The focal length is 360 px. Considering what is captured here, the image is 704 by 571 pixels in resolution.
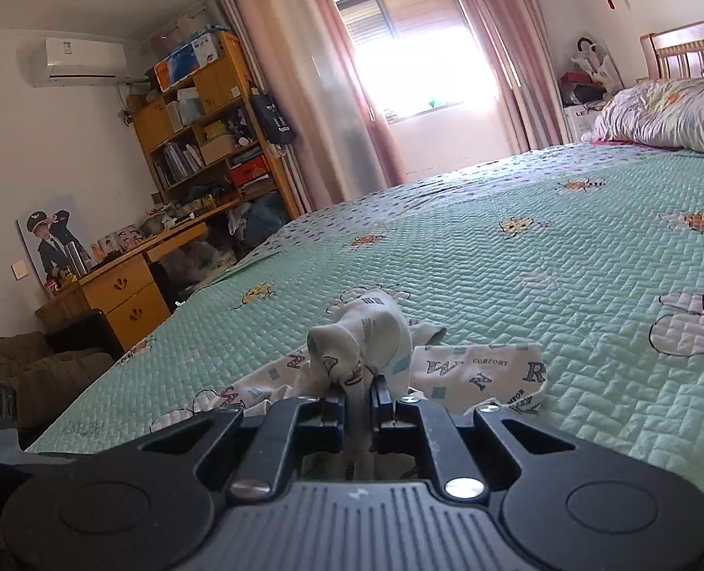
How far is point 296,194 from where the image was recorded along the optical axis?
248.7 cm

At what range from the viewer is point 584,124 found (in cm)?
185.8

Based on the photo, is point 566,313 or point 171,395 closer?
point 566,313

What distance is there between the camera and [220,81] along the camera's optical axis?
83.25 inches

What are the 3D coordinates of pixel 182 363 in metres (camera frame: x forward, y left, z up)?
(0.591, 0.303, -0.137)

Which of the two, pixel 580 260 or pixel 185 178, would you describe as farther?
pixel 185 178

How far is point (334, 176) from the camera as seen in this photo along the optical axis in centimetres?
244.8

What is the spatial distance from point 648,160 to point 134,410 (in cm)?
139.4

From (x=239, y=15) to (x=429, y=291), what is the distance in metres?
2.820

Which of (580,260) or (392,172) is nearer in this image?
(580,260)

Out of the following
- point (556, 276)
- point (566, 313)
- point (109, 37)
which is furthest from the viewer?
point (109, 37)

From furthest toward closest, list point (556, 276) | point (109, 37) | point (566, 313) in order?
1. point (109, 37)
2. point (556, 276)
3. point (566, 313)

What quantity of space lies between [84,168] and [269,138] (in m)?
1.276

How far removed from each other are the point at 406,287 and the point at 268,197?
2.061m

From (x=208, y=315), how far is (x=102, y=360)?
62.4 cm

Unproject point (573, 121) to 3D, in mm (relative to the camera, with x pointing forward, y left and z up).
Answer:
(1925, -1464, 1107)

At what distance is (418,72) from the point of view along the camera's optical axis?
8.516 feet

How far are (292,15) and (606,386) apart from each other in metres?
2.891

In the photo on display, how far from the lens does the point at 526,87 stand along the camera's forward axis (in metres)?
2.035

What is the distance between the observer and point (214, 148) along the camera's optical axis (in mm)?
2312

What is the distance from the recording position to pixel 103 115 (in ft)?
6.458

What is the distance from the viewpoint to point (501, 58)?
2020mm

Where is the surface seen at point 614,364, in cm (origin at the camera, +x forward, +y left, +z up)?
(24.2, -21.9, -6.4)
